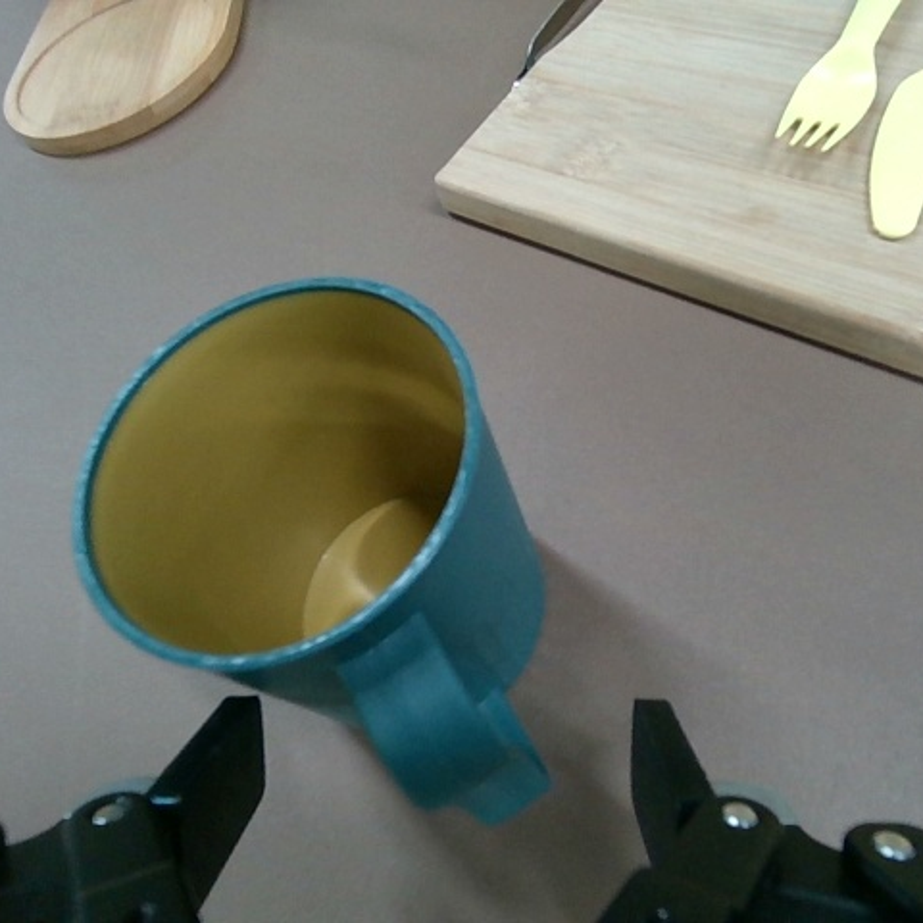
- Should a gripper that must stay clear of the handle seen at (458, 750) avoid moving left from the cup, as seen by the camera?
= no
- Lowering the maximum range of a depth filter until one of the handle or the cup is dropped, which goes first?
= the cup
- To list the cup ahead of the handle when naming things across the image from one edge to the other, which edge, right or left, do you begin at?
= left
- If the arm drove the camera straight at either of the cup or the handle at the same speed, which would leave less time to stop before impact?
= the handle
